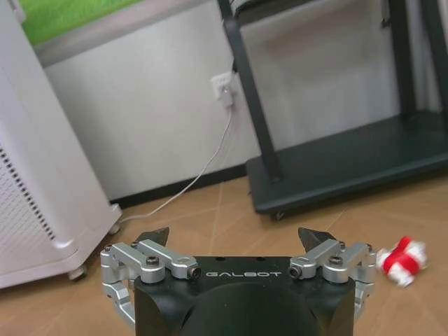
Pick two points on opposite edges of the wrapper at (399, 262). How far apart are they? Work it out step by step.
Real span ≈ 8.4 cm
Opposite edges: (388, 276), (417, 241)
Span in the image = √((417 - 388)² + (276 - 241)²) = 45 px
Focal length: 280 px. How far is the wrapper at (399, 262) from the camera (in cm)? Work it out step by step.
Depth = focal length · real span / span in the image = 280 · 8.4 / 45 = 52.3 cm
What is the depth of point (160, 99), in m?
1.13
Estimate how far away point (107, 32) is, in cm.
105.6
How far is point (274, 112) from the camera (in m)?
1.11
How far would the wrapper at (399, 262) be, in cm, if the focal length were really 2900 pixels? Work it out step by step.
Depth = focal length · real span / span in the image = 2900 · 8.4 / 45 = 541.3 cm
